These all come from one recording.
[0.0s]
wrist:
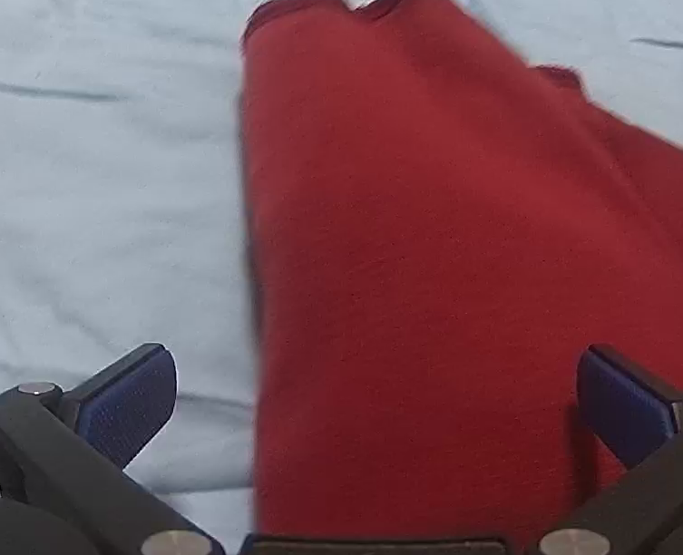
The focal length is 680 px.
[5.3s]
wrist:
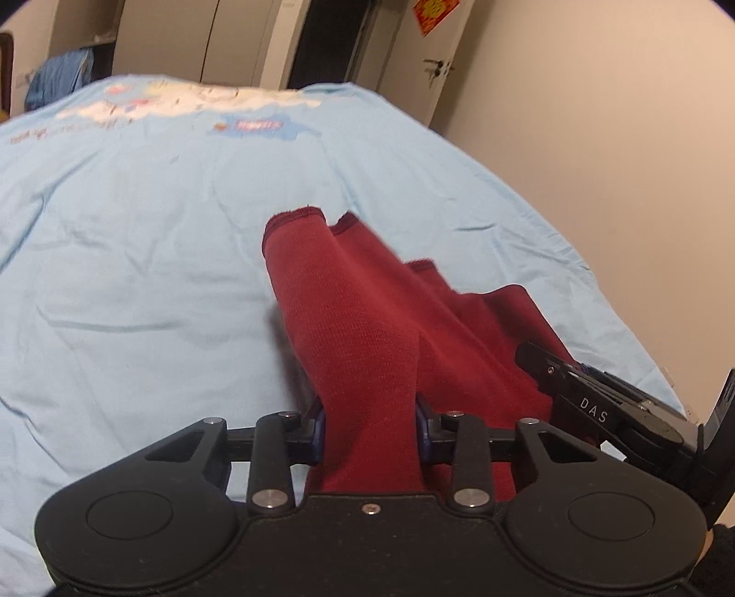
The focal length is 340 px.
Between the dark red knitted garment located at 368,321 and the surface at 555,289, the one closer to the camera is the dark red knitted garment located at 368,321.
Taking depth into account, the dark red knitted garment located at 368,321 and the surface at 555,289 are 389 mm apart.
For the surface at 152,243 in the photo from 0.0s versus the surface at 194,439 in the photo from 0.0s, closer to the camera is the surface at 194,439 in the photo from 0.0s.
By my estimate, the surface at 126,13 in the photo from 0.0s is 320 mm from the camera.
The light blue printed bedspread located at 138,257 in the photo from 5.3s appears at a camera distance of 274 mm.
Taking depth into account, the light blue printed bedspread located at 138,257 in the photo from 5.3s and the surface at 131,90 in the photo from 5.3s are 1329 mm apart.
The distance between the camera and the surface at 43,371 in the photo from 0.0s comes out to 192 mm.
